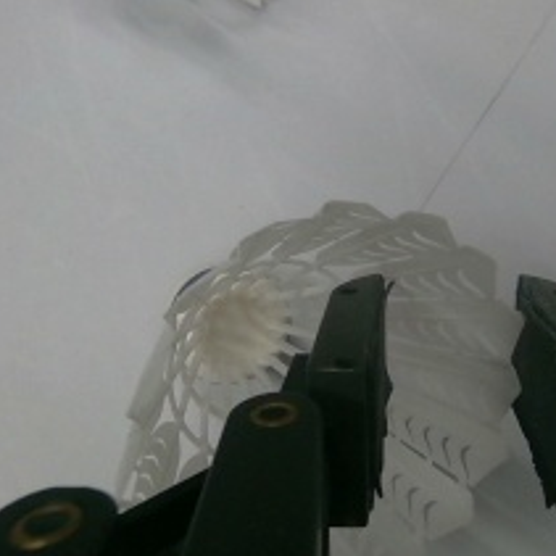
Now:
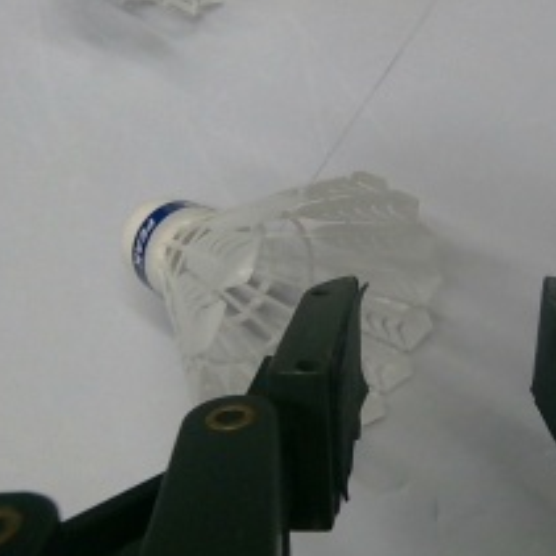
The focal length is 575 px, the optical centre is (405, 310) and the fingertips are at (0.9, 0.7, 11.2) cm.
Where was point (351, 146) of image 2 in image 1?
[448, 197]
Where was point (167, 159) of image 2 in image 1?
[226, 191]
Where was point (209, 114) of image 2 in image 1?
[276, 137]
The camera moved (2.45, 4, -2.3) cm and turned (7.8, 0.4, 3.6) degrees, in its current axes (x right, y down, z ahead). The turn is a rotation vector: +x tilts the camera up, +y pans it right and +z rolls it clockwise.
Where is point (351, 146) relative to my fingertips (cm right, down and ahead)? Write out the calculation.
Match in image 1: (448, 197)
Lens distortion: small
Corrected for the turn = (448, 197) rotated by (-7.8, -0.4, -3.6) degrees = (439, 274)
Disparity in y = 274 - 146 = 128 px
Pixels from centre = 274 - 310 = -36 px
Depth = (focal length * move down - pixels from centre * move ahead) / disparity = (575 * 4 - (-36) * (-2.3)) / 128 = (2300 - 82.8) / 128 = 2217.2 / 128 = 17.3 cm
Right of the camera = (x - centre x) * depth / focal length = (351 - 405) * 17.3 / 575 = -1.6 cm
Down from the camera = (y - centre y) * depth / focal length = (146 - 310) * 17.3 / 575 = -4.9 cm
From the fingertips = (right, down, depth) - fingertips = (-1.6, -4.9, 17.3) - (0.9, 0.7, 11.2) = (-2.5, -5.6, 6.1) cm
If I closed now, would that point be between the fingertips? no
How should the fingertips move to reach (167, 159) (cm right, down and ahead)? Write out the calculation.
Match in image 1: (226, 191)
Lens distortion: small
Corrected for the turn = (226, 191) rotated by (-7.8, -0.4, -3.6) degrees = (220, 282)
Disparity in y = 282 - 159 = 123 px
Pixels from centre = 282 - 310 = -28 px
Depth = (focal length * move down - pixels from centre * move ahead) / disparity = (575 * 4 - (-28) * (-2.3)) / 123 = (2300 - 64.4) / 123 = 2235.6 / 123 = 18.2 cm
Right of the camera = (x - centre x) * depth / focal length = (167 - 405) * 18.2 / 575 = -7.5 cm
Down from the camera = (y - centre y) * depth / focal length = (159 - 310) * 18.2 / 575 = -4.8 cm
From the fingertips = (right, down, depth) - fingertips = (-7.5, -4.8, 18.2) - (0.9, 0.7, 11.2) = (-8.4, -5.5, 7.0) cm
If I closed now, would that point be between the fingertips? no
